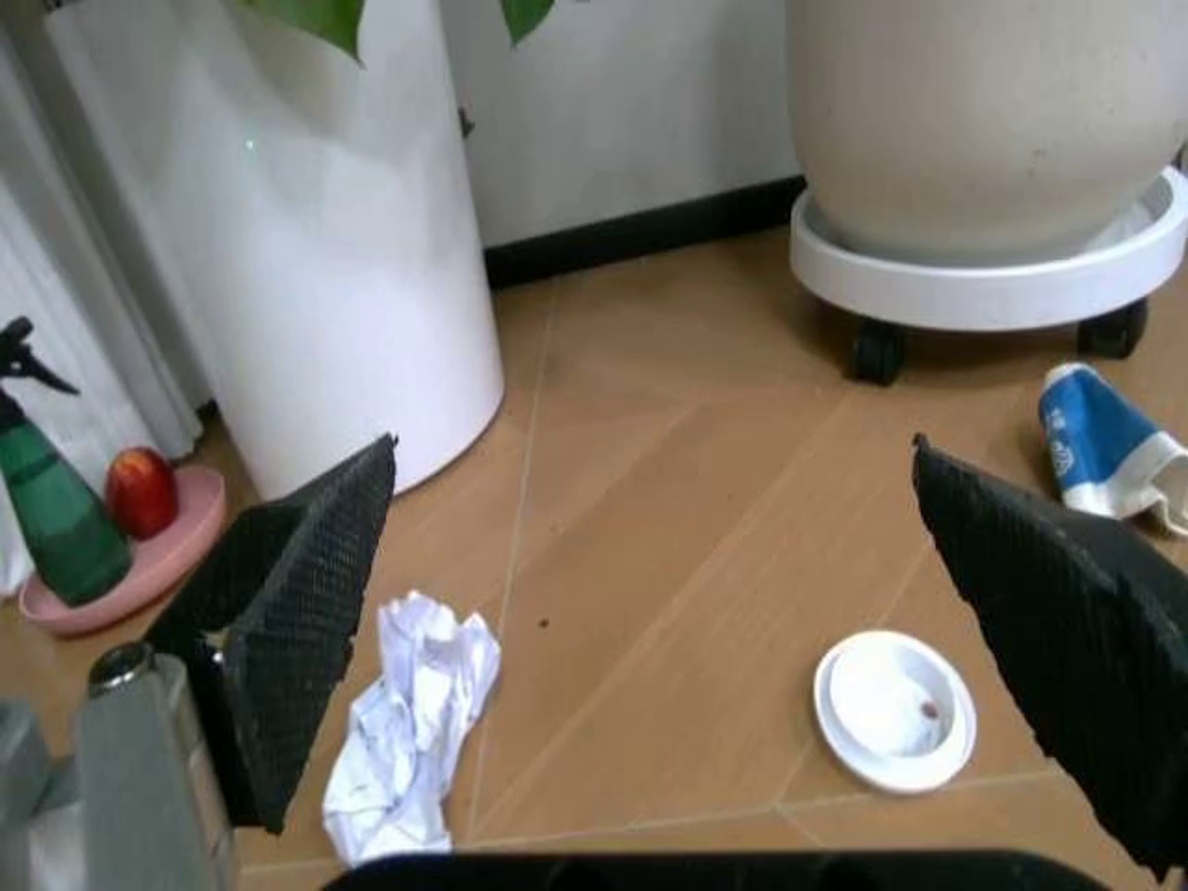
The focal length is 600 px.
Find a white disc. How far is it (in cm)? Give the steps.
Position in the image: (895, 706)
Endpoints: (842, 762), (944, 660)
Span in pixels = √((944 − 842)² + (762 − 660)²) = 144 px
Real span ≈ 9.1 cm
Depth = focal length × real span / span in pixels = 600 × 9.1 / 144 = 37.9 cm
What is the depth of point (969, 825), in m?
0.347
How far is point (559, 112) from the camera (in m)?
1.010
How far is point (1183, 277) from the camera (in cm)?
69.5
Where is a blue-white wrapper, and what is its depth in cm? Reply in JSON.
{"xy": [1109, 448], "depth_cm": 47.5}
